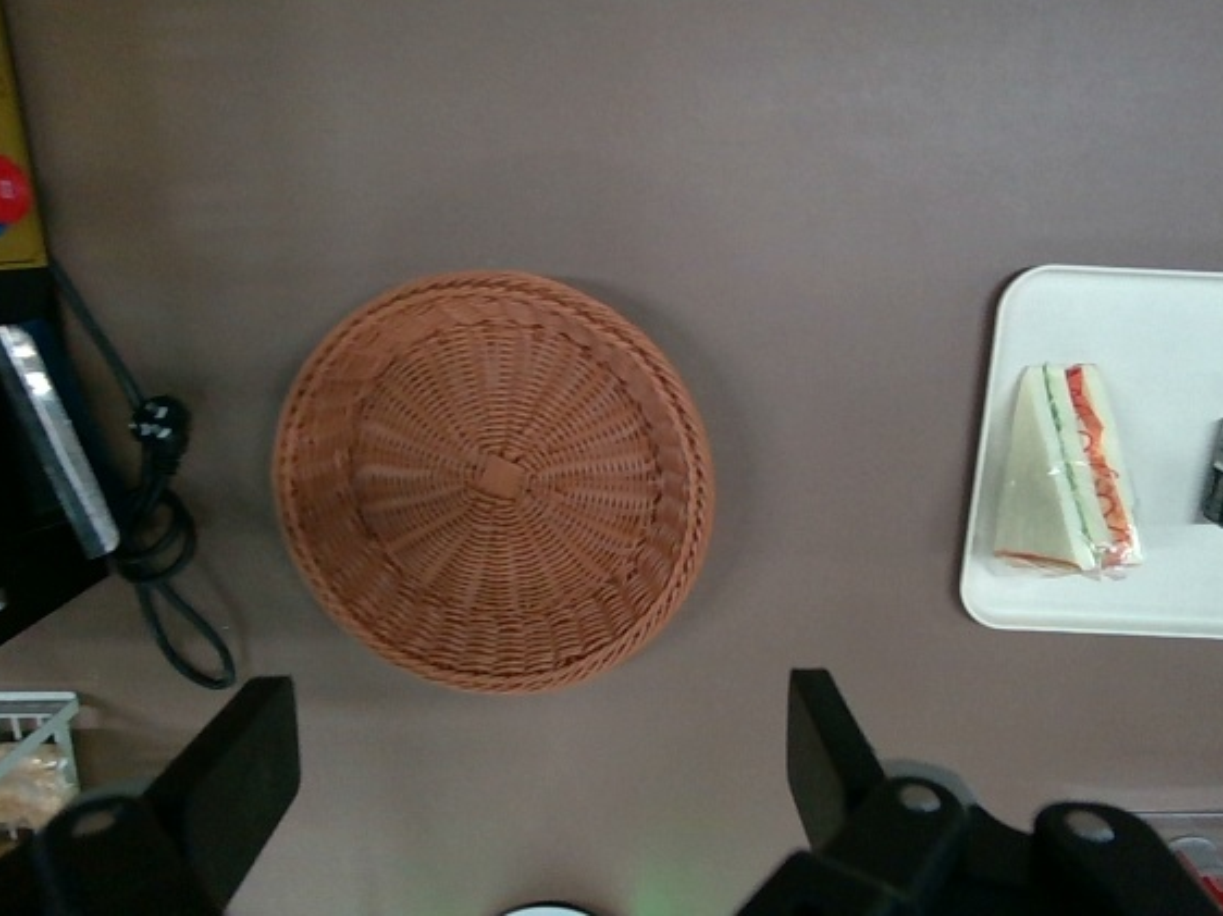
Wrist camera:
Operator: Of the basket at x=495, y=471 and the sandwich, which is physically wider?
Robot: the basket
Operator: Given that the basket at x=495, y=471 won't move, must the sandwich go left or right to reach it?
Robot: left
